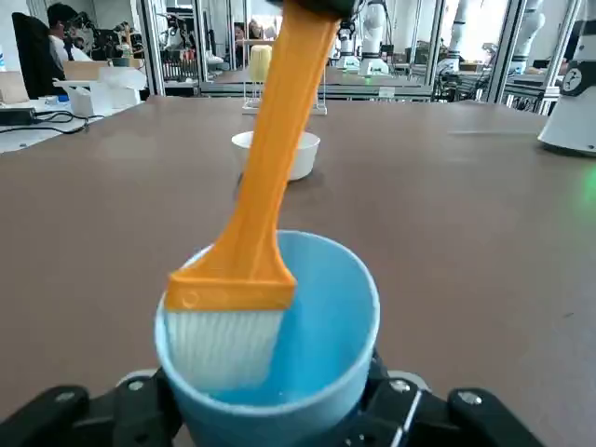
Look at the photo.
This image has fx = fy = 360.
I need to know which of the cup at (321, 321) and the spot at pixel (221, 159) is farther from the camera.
the spot at pixel (221, 159)
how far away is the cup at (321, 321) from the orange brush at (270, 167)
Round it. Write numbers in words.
three inches
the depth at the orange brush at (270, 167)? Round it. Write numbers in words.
four inches
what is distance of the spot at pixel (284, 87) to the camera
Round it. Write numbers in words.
four inches
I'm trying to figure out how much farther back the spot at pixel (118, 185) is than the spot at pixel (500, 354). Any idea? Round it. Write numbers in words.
ten inches
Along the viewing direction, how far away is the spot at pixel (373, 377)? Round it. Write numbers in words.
four inches
